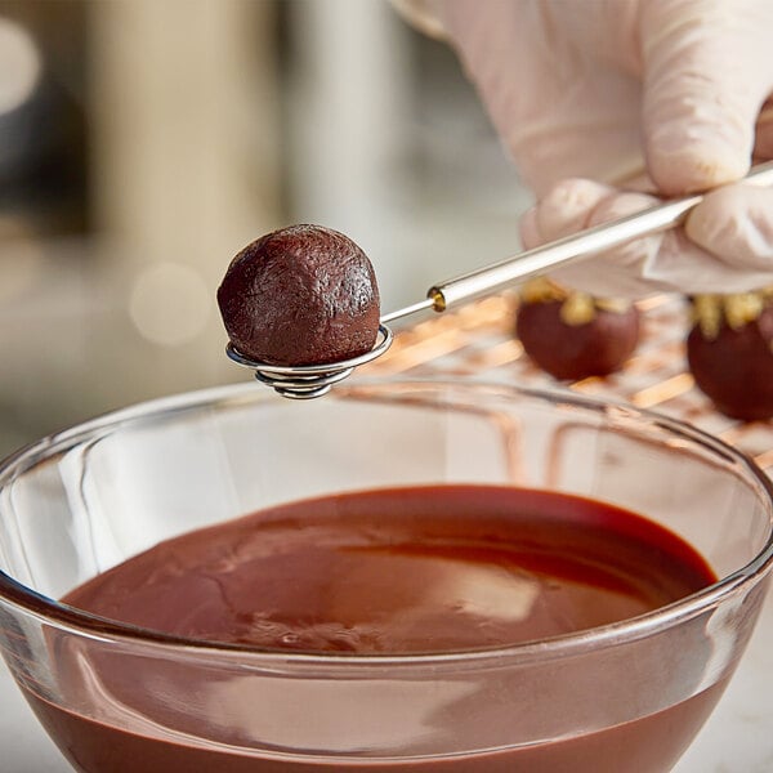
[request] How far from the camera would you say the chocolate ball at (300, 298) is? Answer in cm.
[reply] ~34 cm
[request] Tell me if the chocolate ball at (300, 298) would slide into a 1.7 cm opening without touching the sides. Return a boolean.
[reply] False
